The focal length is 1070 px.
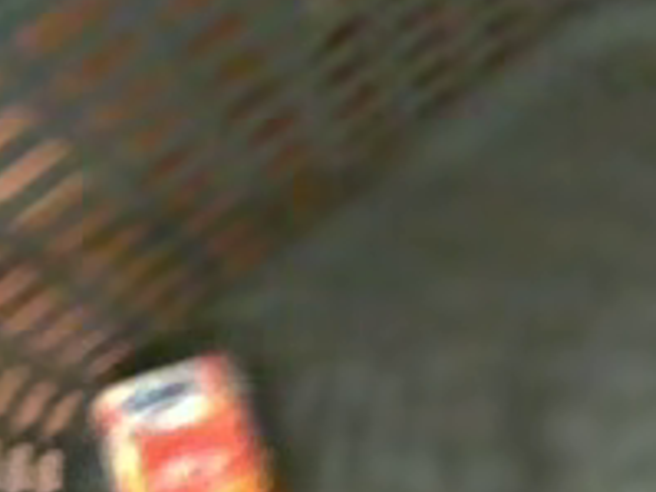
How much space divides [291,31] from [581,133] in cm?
16.8

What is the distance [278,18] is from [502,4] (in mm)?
115

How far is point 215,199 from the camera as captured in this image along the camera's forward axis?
1.382 feet

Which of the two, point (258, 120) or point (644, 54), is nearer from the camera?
point (258, 120)

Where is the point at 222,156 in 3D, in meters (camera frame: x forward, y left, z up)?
(0.404, 0.037, 0.032)

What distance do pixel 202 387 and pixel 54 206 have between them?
11.6 centimetres

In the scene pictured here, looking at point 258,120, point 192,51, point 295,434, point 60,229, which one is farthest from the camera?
point 295,434

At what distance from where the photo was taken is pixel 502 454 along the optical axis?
1.469ft

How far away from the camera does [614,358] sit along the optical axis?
0.450 metres

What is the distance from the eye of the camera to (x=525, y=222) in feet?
1.552

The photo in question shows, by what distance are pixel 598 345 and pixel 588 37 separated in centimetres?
14.1

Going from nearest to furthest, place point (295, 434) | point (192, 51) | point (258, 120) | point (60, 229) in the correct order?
point (192, 51) < point (60, 229) < point (258, 120) < point (295, 434)

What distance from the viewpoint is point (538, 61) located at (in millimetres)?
482

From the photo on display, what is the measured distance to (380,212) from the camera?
0.483 metres

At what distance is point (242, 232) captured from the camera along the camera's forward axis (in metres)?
0.453

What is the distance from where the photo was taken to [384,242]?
48.0 cm

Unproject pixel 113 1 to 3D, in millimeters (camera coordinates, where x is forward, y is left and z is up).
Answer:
(312, 57, 67)

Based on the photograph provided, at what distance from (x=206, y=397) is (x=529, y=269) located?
14.8 cm

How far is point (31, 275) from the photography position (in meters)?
0.380

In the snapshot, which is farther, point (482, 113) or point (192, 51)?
point (482, 113)

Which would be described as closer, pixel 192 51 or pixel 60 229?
pixel 192 51

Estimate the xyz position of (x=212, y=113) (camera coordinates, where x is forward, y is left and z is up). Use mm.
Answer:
(381, 38, 45)

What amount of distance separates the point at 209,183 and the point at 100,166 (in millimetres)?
55
